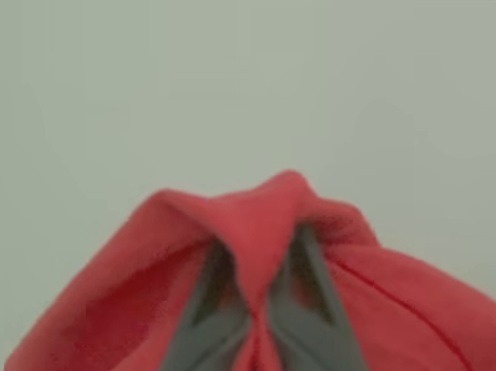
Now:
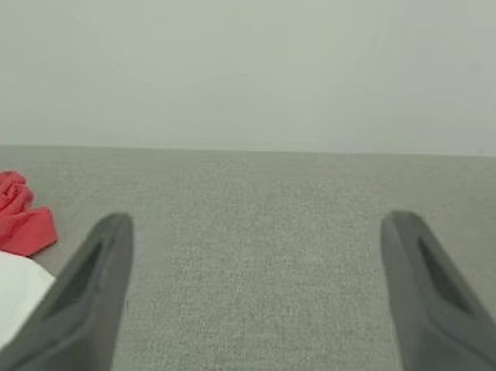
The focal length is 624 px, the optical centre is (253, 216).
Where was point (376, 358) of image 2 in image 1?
out of view
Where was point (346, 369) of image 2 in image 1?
out of view
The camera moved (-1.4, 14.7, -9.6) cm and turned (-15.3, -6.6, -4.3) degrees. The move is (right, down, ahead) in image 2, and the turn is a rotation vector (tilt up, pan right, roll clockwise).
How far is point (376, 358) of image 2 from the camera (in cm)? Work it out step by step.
Match in image 1: out of view, so can't triangulate
Depth by eye ≈ 28.0 cm
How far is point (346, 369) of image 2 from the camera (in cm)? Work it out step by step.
Match in image 1: out of view, so can't triangulate
Depth by eye ≈ 27.4 cm
